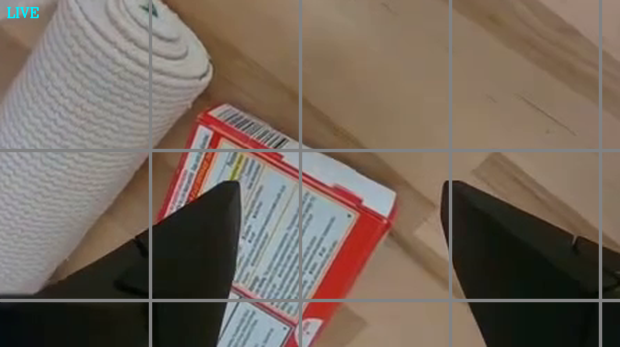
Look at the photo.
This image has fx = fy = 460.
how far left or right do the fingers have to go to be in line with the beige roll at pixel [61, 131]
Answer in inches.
Left 3.5 in.
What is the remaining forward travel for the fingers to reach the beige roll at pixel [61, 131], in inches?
1.5 in.
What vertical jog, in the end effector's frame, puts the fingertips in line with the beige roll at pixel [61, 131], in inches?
Up 0.2 in.
